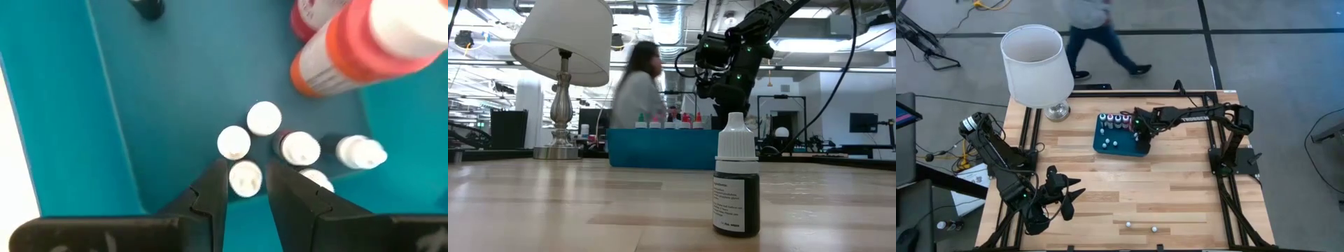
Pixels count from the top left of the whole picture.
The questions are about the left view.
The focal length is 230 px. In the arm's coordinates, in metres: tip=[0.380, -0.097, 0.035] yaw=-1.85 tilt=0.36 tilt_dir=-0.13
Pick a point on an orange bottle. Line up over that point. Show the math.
Orange bottle: pixel (357, 49)
Going straight down, the gripper lands at: (246, 164)
Offset right in the image ≈ 0.038 m
Offset up in the image ≈ 0.046 m
Image right, in the arm's axes = (cos(yaw), sin(yaw)) = (cos(-1.85), sin(-1.85)) = (-0.276, -0.961)
Image up, in the arm's axes = (-sin(yaw), cos(yaw)) = (0.961, -0.276)
Move = offset right × image right + offset up × image up = 0.038 × (-0.276, -0.961) + 0.046 × (0.961, -0.276) = (0.034, -0.049) m
Goal = tip + move = (0.380, -0.097) + (0.034, -0.049) = (0.414, -0.146) m
Distance to move = √(0.034² + (-0.049)²) = 0.060 m
Already lined up (within 0.02 m)? 0.060 ≥ 0.02, so no
